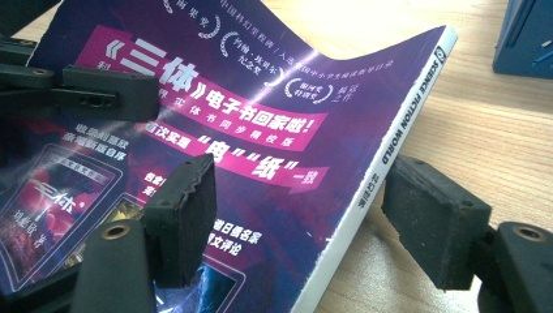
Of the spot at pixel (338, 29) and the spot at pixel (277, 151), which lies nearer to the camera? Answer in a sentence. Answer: Measured from the camera, the closer of the spot at pixel (338, 29) and the spot at pixel (277, 151) is the spot at pixel (277, 151).
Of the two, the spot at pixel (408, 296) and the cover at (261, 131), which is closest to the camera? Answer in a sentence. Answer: Of the spot at pixel (408, 296) and the cover at (261, 131), the shallower in depth is the spot at pixel (408, 296).
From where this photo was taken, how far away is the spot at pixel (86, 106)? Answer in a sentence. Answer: The spot at pixel (86, 106) has a depth from the camera of 0.132 m.
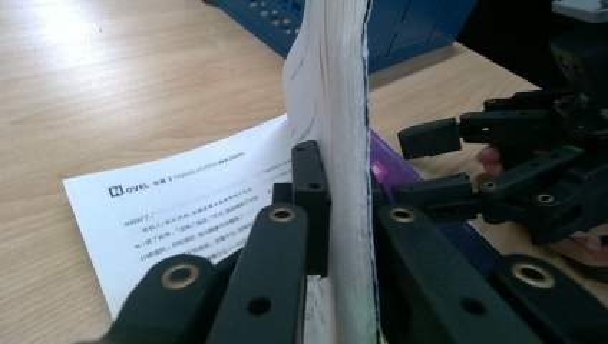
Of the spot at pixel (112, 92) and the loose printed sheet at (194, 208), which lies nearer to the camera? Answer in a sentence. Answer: Measured from the camera, the closer of the spot at pixel (112, 92) and the loose printed sheet at (194, 208) is the loose printed sheet at (194, 208).
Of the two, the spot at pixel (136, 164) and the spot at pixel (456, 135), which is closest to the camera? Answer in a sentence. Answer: Of the spot at pixel (136, 164) and the spot at pixel (456, 135), the shallower in depth is the spot at pixel (136, 164).
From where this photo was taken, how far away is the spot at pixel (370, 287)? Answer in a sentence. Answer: The spot at pixel (370, 287) has a depth from the camera of 0.069 m.
